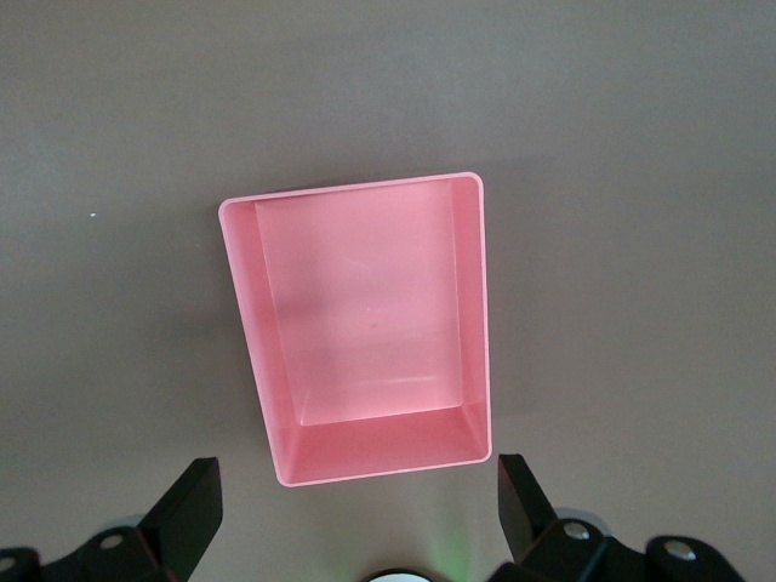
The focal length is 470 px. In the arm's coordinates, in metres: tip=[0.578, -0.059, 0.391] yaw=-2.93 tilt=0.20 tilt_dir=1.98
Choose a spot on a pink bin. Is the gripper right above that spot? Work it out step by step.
Pink bin: pixel (359, 279)
Where the gripper would land: (363, 239)
Gap right in the image ≈ -0.006 m
Gap up in the image ≈ -0.047 m
Image right, in the arm's axes = (cos(yaw), sin(yaw)) = (cos(-2.93), sin(-2.93)) = (-0.978, -0.210)
Image up, in the arm's axes = (-sin(yaw), cos(yaw)) = (0.210, -0.978)
Move = gap right × image right + gap up × image up = -0.006 × (-0.978, -0.210) + (-0.047) × (0.210, -0.978) = (-0.004, 0.047) m
New position = tip + move = (0.578, -0.059) + (-0.004, 0.047) = (0.574, -0.012) m
Length of the move = √((-0.004)² + 0.047²) = 0.047 m
Lined up (within 0.02 m)? 0.047 ≥ 0.02, so no
